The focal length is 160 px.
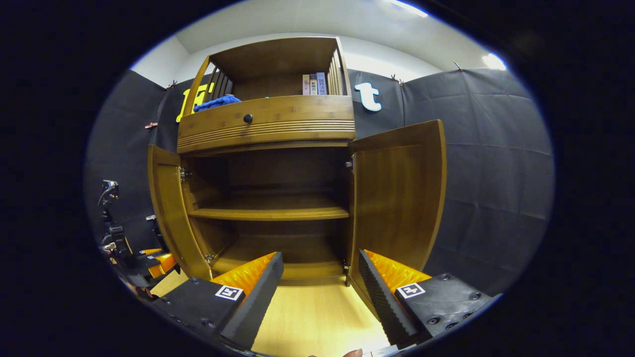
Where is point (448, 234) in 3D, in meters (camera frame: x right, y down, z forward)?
(0.822, 0.372, 0.700)

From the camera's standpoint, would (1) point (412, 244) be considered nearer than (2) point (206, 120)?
Yes

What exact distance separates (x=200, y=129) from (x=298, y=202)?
440mm

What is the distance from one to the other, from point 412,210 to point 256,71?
90.4 cm

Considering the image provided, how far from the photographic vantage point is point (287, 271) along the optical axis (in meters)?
0.515

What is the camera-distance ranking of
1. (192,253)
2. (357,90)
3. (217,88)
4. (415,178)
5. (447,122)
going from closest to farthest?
(415,178) → (192,253) → (217,88) → (447,122) → (357,90)

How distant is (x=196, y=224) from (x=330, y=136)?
52.7cm

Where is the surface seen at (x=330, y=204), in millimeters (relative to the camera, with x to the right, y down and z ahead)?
(44, 88, 561)

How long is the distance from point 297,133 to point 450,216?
3.264 feet

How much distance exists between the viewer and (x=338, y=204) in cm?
55.4

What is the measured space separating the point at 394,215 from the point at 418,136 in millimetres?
158

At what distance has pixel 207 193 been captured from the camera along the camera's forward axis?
0.501 metres

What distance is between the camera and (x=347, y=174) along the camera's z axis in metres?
0.474

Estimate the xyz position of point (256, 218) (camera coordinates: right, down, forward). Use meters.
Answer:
(-0.175, 0.116, 0.413)

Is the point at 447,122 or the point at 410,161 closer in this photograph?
the point at 410,161

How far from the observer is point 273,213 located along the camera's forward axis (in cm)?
45.1

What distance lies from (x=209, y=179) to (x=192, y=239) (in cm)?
27.8

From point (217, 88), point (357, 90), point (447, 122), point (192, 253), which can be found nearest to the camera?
point (192, 253)

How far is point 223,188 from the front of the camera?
0.647 metres

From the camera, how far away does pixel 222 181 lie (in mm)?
637

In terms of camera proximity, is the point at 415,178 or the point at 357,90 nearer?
the point at 415,178

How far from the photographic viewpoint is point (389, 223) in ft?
0.881

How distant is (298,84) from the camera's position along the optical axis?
685mm
